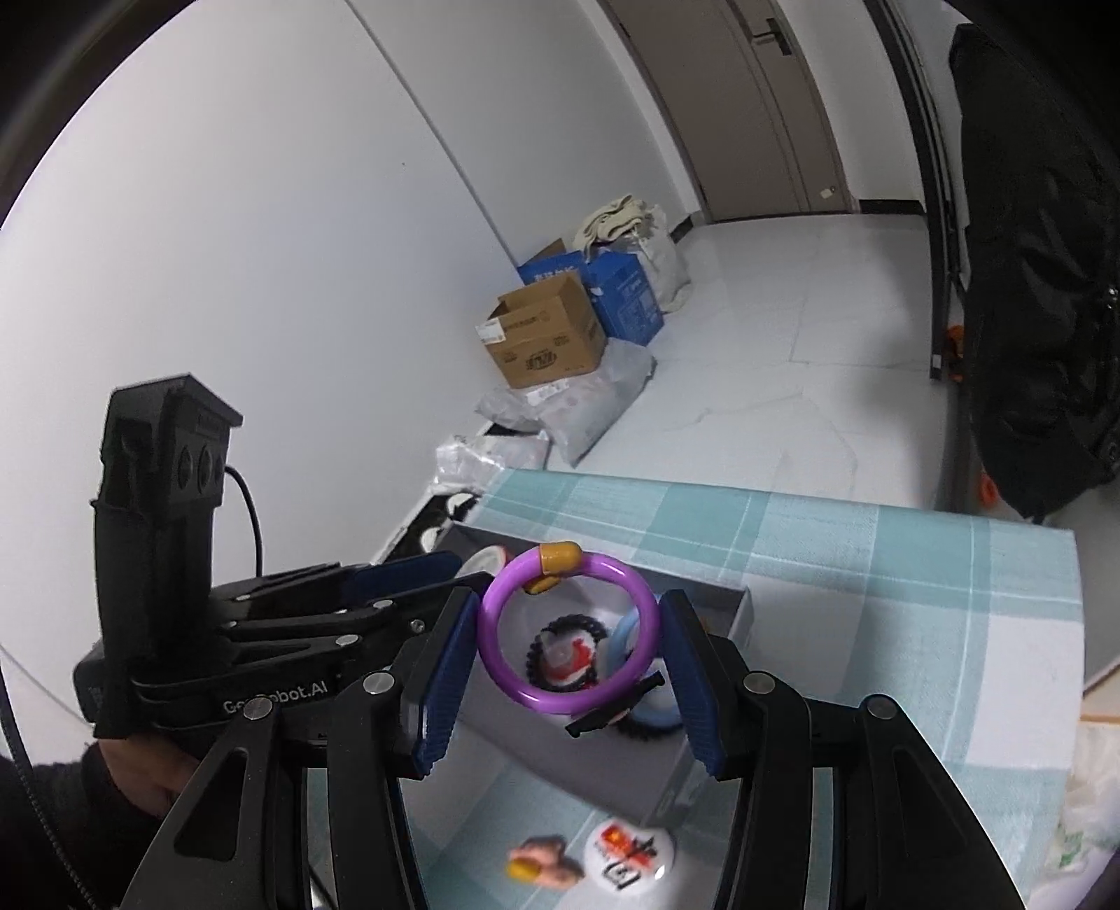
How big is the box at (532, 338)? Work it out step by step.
True size ≈ 29.3 cm
Opposite edges: (491, 355), (595, 314)
Size in the image = √((595 - 491)² + (355 - 314)²) = 112 px
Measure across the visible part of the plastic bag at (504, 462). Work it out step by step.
True size ≈ 28.2 cm
Opposite edges: (436, 466), (545, 461)
Size in the image = √((545 - 436)² + (466 - 461)²) = 109 px
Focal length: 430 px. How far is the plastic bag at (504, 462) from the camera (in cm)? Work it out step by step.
Distance = focal length × true size / size in the image = 430 × 28.2 / 109 = 111.2 cm
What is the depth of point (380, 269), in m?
0.89
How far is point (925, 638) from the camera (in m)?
0.14
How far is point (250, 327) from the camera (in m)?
0.68
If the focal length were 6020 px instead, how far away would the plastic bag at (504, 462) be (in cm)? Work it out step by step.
Distance = focal length × true size / size in the image = 6020 × 28.2 / 109 = 1557.5 cm
